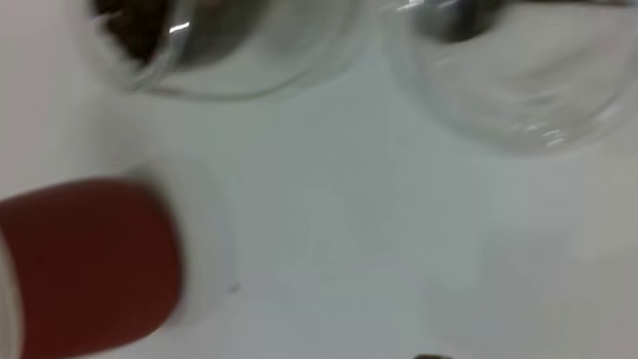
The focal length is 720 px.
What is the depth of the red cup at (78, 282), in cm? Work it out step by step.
Real size ≈ 8.8 cm
Edge pixels: (56, 186), (95, 352)
Size in pixels = √((95 − 56)² + (352 − 186)²) = 171 px
Depth = focal length × real size / size in pixels = 720 × 8.8 / 171 = 37.1 cm
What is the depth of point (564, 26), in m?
0.208
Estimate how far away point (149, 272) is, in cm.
36.9
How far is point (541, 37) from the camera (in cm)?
21.4
